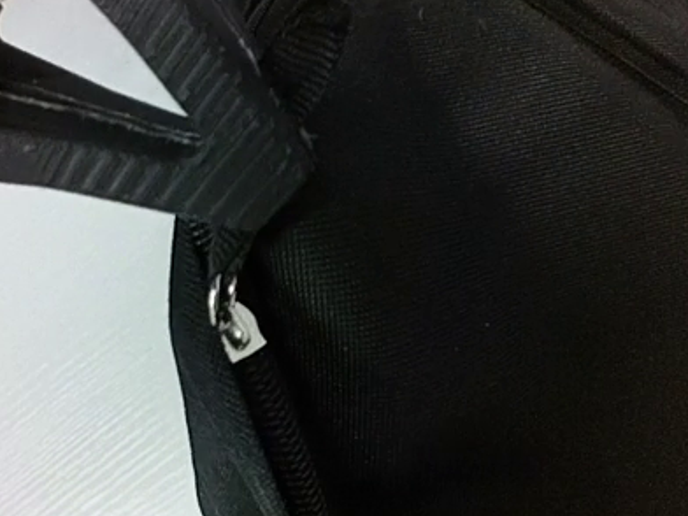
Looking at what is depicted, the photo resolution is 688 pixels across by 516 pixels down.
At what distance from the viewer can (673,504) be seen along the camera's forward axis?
14.5 centimetres

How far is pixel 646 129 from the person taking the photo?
0.176 metres

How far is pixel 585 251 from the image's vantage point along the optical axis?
16.8 cm

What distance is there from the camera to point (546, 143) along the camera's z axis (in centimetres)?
17.7

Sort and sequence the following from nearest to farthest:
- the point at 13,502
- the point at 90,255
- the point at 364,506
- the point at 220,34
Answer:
the point at 220,34
the point at 364,506
the point at 13,502
the point at 90,255

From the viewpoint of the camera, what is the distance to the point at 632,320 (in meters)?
0.162

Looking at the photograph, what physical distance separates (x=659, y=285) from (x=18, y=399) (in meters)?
0.272

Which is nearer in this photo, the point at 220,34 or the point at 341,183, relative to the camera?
the point at 220,34

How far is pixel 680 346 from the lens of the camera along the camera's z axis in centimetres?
15.8

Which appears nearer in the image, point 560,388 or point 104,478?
point 560,388

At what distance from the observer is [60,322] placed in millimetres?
270

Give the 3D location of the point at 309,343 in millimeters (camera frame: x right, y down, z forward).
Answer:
(-9, 21, 151)

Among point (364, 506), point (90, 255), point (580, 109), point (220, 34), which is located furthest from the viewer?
point (90, 255)

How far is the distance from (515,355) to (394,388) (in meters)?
0.035

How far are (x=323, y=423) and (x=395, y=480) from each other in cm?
2.5

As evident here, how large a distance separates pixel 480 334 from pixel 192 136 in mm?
104

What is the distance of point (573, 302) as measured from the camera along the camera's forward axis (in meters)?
0.165

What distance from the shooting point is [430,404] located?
15.5 cm

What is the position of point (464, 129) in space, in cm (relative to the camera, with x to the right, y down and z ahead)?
(3.7, -3.9, 17.8)

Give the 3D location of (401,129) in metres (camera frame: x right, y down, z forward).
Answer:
(0.017, -0.039, 0.178)

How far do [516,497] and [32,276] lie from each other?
246mm

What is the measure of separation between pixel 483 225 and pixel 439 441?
2.43 inches

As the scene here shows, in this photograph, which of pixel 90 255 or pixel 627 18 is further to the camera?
pixel 90 255
